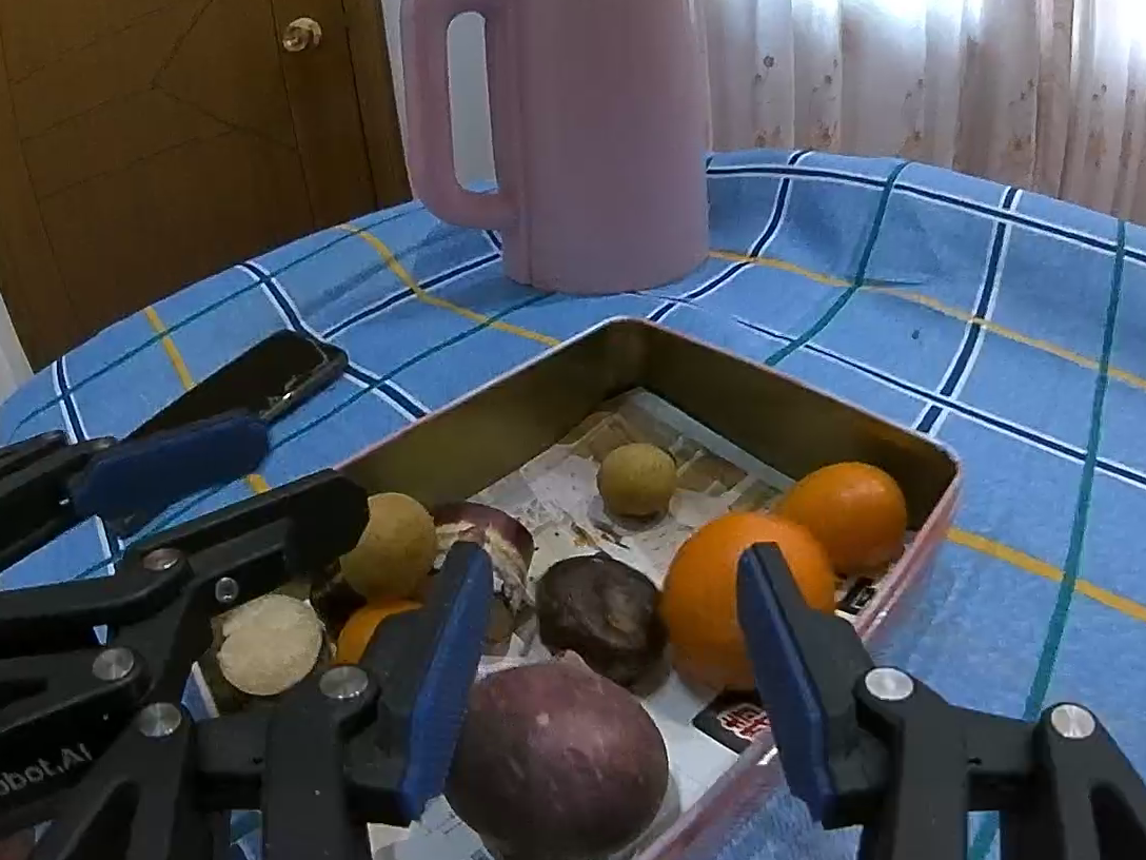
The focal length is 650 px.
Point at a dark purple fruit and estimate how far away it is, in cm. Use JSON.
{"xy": [599, 609], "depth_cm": 16.7}
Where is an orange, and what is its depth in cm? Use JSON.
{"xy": [698, 594], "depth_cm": 16.0}
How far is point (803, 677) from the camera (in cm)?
7.9
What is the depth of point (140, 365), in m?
0.317
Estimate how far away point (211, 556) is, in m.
0.098
